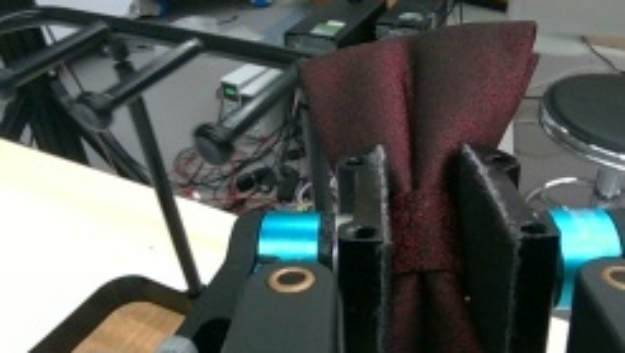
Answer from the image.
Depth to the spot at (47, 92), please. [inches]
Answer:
55in
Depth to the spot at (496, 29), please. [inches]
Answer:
5in
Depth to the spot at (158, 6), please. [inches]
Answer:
108in
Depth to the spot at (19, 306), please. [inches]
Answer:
14in
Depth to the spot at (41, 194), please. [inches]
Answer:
18in
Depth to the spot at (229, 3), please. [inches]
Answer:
113in
